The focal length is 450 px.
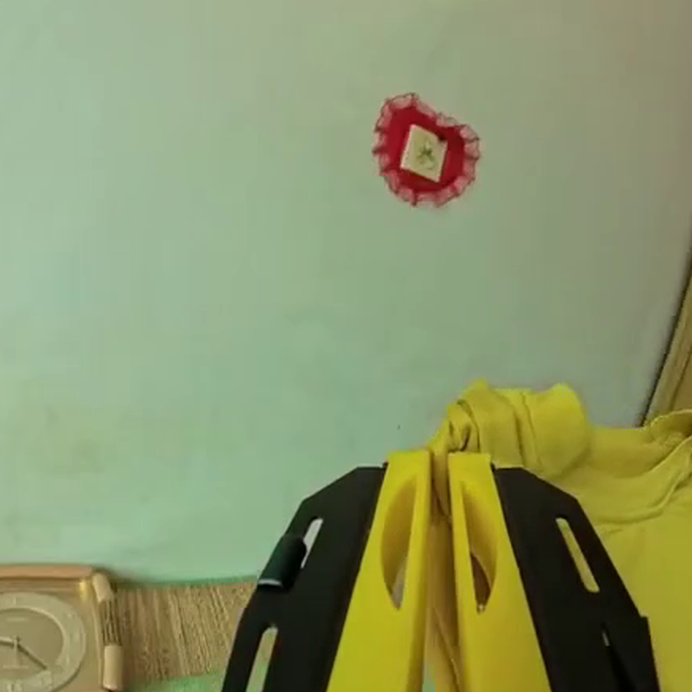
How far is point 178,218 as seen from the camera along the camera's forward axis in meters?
0.865

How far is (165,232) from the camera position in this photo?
0.859 meters

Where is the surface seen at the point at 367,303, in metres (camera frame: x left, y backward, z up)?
(-0.049, -1.084, 0.101)

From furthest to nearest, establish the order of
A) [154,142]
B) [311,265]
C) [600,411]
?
[600,411] → [311,265] → [154,142]

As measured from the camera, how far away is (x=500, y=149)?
1152 mm

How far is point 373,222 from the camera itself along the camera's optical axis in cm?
105.5

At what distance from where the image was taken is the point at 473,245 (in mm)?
1183

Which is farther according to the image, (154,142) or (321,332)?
(321,332)

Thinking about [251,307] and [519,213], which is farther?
[519,213]

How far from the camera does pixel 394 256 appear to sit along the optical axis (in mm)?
1092

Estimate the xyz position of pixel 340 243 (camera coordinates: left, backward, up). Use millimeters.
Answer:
(17, -1028, 232)

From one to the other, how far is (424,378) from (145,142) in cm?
86.7

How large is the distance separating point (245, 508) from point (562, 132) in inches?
54.49

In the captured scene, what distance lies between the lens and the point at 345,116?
0.969 meters

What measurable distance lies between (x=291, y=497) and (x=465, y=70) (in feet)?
3.853

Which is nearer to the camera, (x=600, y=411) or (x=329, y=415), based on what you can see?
(x=329, y=415)

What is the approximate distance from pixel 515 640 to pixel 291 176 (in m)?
0.992

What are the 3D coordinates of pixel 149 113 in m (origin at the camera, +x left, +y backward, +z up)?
(0.386, -0.799, 0.460)

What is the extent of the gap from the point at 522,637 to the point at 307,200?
3.260 ft

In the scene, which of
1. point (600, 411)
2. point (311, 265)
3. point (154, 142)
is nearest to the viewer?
point (154, 142)

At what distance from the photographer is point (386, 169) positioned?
104.1 centimetres

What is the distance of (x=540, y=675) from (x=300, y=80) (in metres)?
1.066

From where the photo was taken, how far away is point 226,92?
2.799 ft
